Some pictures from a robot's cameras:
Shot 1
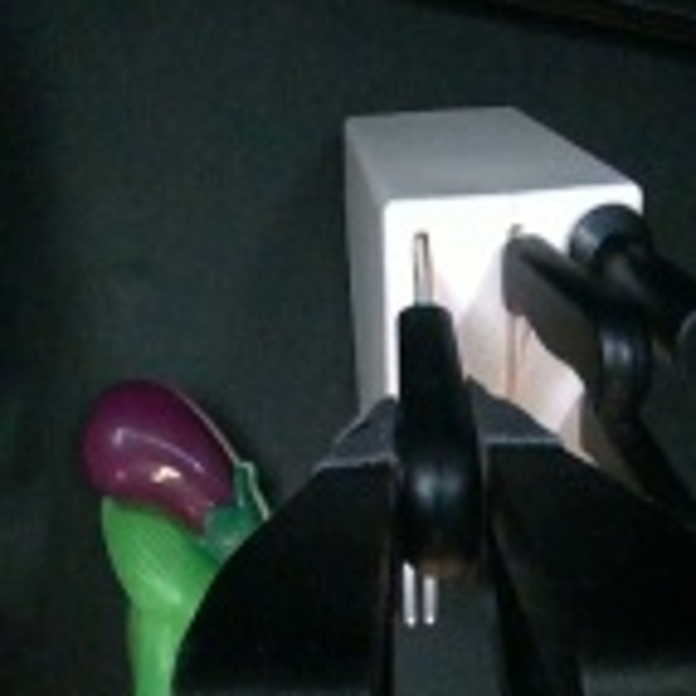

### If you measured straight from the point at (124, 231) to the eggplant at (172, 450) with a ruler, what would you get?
distance from the point at (124, 231) to the eggplant at (172, 450) is roughly 3.3 inches

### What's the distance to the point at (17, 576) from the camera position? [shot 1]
The distance from the camera to the point at (17, 576) is 11.2 inches.

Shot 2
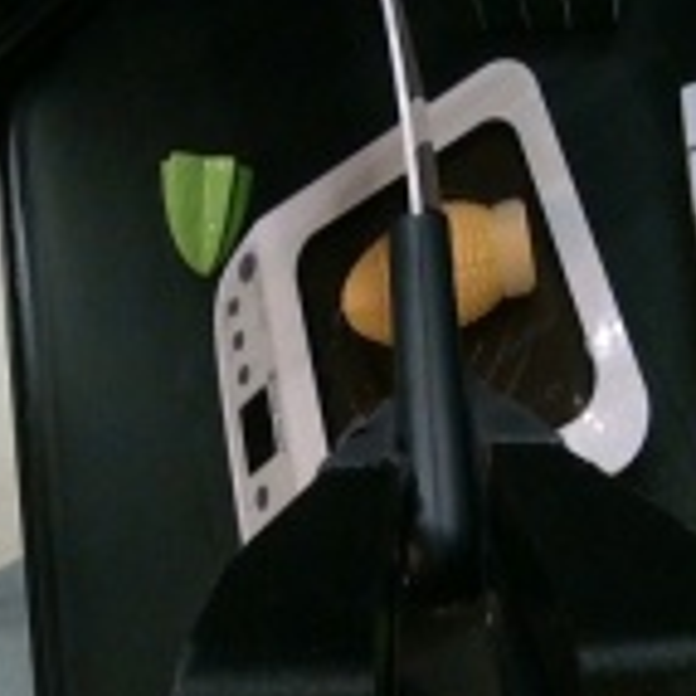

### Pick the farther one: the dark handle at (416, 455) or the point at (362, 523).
Between the dark handle at (416, 455) and the point at (362, 523), the one lying at greater depth is the dark handle at (416, 455).

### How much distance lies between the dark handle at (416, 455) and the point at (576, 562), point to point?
The vector from the dark handle at (416, 455) to the point at (576, 562) has a length of 1.5 inches.

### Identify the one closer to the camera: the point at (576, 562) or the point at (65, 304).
When the point at (576, 562) and the point at (65, 304) are compared by distance to the camera, the closer is the point at (576, 562).

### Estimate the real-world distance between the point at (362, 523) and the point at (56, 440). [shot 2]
distance from the point at (362, 523) to the point at (56, 440) is roughly 15.2 inches

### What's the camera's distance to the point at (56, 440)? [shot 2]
Measured from the camera, the point at (56, 440) is 17.5 inches away.

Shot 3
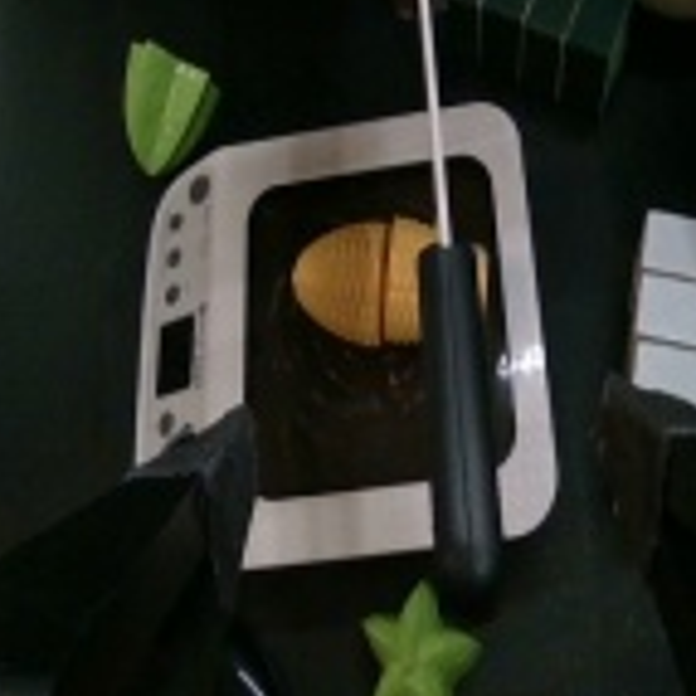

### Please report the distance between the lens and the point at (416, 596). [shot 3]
The range from the camera to the point at (416, 596) is 11.9 inches.

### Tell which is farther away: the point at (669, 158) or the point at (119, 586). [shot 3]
Of the point at (669, 158) and the point at (119, 586), the camera is farther from the point at (669, 158).

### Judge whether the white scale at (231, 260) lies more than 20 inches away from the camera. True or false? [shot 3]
False.

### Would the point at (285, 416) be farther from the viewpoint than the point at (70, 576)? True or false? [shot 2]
False.

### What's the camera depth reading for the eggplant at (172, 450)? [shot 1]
The camera sees the eggplant at (172, 450) at a depth of 10.3 inches.

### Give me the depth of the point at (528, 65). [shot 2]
The z-distance from the camera to the point at (528, 65) is 14.8 inches.

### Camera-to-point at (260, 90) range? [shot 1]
From the look of it, the point at (260, 90) is 12.7 inches from the camera.

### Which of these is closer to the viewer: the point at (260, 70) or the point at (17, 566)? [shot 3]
Between the point at (17, 566) and the point at (260, 70), the nearer to the camera turns out to be the point at (17, 566).

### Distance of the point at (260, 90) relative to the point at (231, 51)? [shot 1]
Taking depth into account, the point at (231, 51) and the point at (260, 90) are 0.7 inches apart.

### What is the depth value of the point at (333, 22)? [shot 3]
The distance from the camera to the point at (333, 22) is 16.8 inches.

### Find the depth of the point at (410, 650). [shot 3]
The depth at the point at (410, 650) is 11.5 inches.

